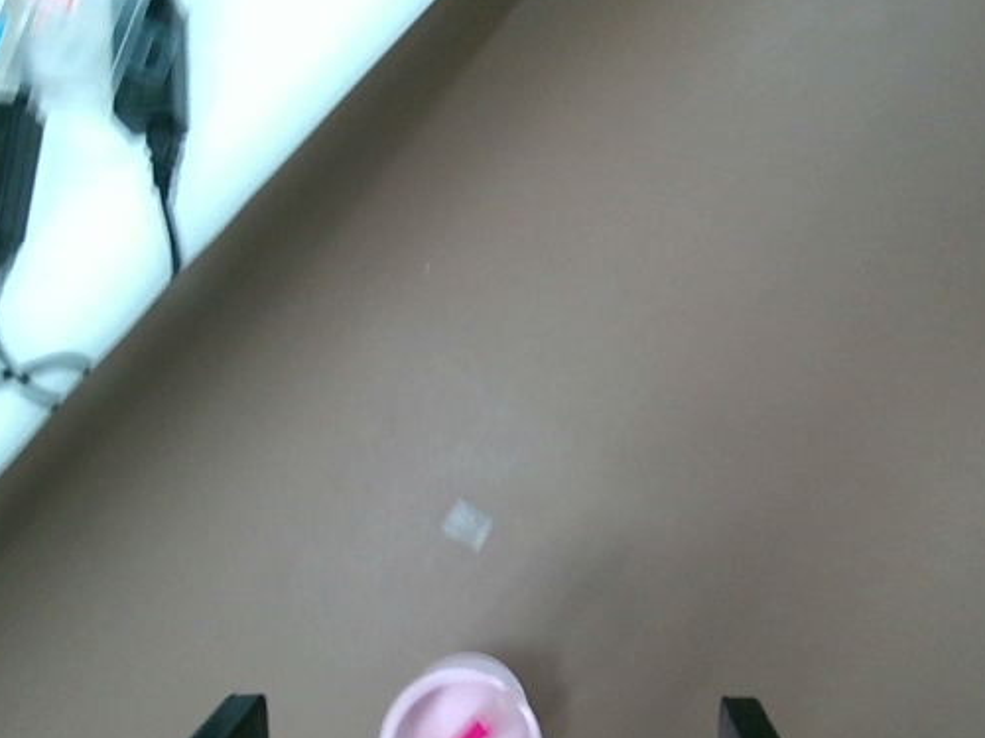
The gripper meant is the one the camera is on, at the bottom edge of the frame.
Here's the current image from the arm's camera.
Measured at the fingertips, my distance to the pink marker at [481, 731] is 0.375 meters.
